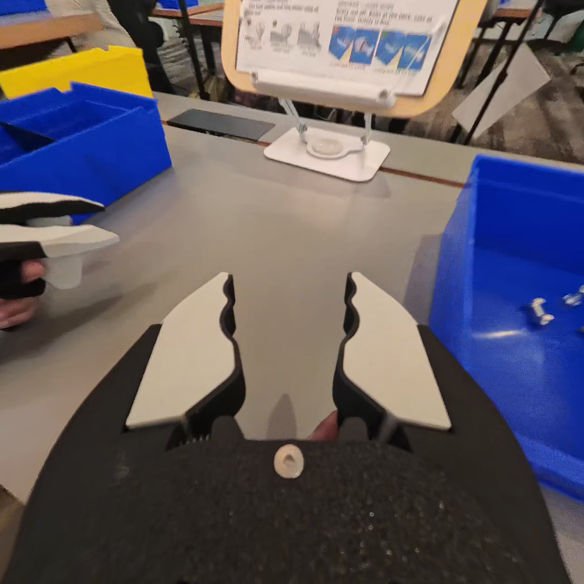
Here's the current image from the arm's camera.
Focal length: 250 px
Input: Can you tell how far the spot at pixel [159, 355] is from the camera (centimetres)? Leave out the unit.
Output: 7.7
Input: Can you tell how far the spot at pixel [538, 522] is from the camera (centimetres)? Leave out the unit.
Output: 4.5
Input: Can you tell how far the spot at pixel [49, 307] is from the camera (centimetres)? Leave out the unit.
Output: 28.0
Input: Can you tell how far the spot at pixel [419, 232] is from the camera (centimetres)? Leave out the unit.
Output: 35.7
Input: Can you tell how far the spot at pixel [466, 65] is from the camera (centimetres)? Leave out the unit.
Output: 304.2
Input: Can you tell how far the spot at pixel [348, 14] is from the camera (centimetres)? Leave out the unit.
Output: 31.4
